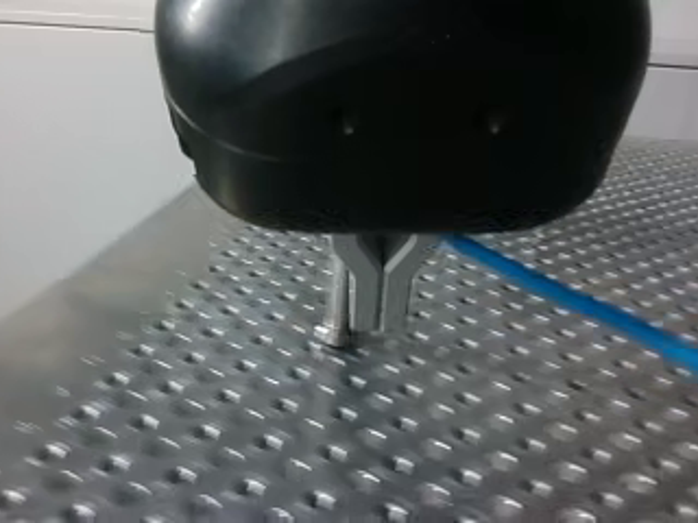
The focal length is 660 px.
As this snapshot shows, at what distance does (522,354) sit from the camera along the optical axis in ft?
0.876

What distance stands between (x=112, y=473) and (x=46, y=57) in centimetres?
120.1

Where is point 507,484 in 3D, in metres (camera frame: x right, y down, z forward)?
(0.046, 0.065, 0.193)

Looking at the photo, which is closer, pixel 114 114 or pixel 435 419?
pixel 435 419

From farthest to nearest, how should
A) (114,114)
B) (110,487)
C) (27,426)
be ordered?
(114,114) > (27,426) > (110,487)

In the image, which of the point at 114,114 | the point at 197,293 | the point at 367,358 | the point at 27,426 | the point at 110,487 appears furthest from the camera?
the point at 114,114

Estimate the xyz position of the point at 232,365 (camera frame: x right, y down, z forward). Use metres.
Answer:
(-0.043, 0.038, 0.241)

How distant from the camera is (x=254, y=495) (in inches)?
7.11

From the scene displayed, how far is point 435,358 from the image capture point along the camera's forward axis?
25.5 cm

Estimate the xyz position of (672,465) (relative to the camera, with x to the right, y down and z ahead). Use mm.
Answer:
(100, 63, 206)

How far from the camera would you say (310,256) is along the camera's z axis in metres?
0.340

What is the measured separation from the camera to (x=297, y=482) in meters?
0.187

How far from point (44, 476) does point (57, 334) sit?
0.082 metres

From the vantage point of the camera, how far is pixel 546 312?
297mm

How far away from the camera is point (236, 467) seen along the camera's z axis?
191 mm

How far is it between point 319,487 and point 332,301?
83 millimetres

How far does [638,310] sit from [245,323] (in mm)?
178

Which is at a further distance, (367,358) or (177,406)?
(367,358)

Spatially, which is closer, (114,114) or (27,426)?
(27,426)

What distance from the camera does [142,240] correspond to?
1.128ft

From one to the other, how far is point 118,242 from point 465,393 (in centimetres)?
19.9

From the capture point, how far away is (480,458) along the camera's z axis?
0.202m
